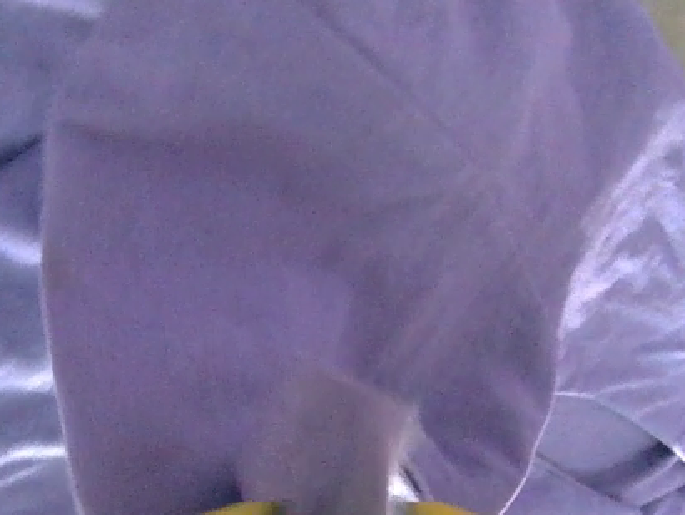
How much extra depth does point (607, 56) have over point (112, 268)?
Approximately 7.0 centimetres.

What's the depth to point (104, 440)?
Approximately 13.1 centimetres.

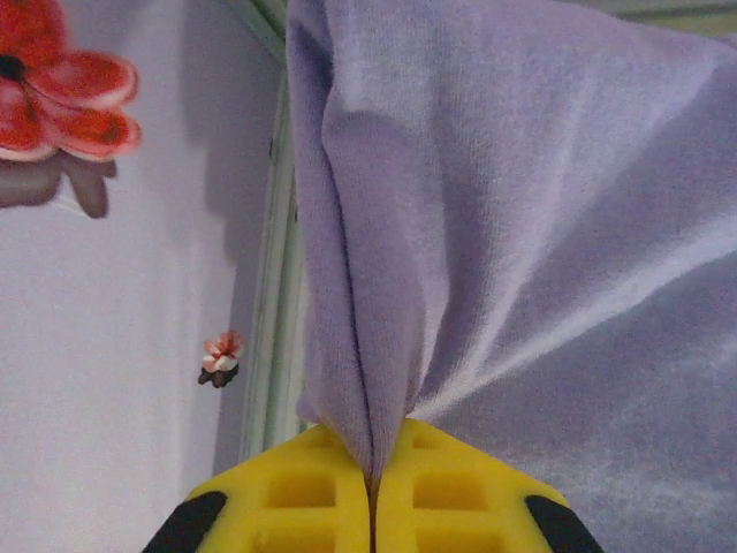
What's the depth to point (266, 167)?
Approximately 31.5 centimetres.

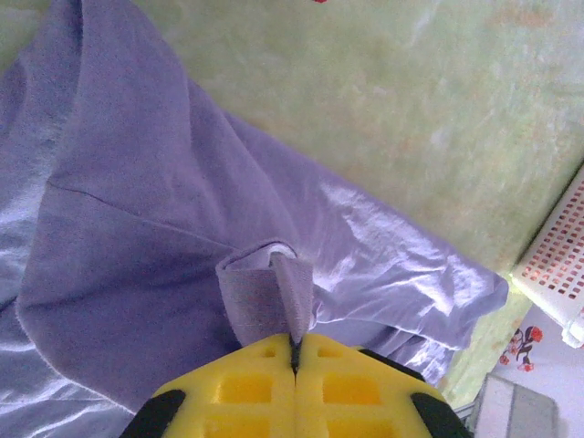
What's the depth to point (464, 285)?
Approximately 44.9 centimetres.

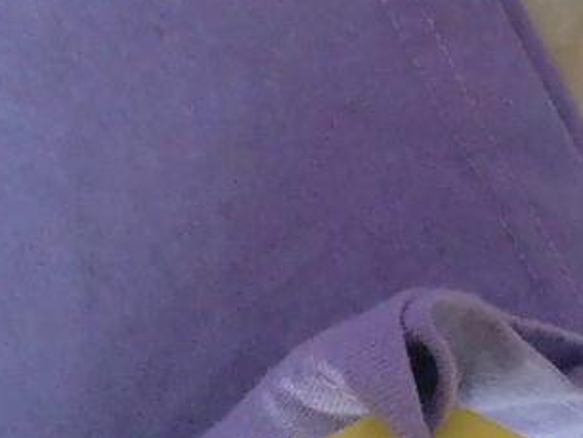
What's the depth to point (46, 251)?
Approximately 17.9 centimetres.

